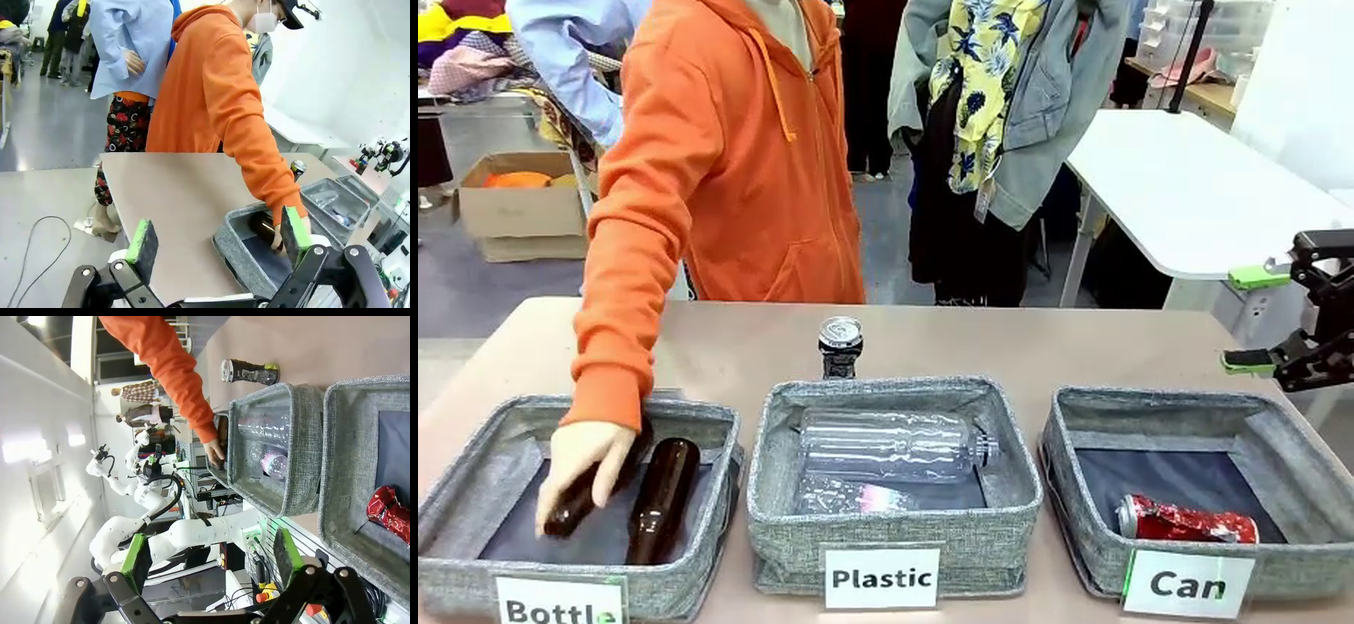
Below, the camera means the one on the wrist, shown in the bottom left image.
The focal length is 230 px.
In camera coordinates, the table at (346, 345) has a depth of 0.3m.
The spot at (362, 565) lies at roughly 0.2m from the camera.
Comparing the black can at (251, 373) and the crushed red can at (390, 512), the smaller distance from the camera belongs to the crushed red can.
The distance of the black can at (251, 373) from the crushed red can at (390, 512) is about 0.4m.
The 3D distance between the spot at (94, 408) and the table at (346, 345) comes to 5.8m.
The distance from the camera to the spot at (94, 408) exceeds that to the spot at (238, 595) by 4.1m.
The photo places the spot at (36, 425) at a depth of 2.4m.
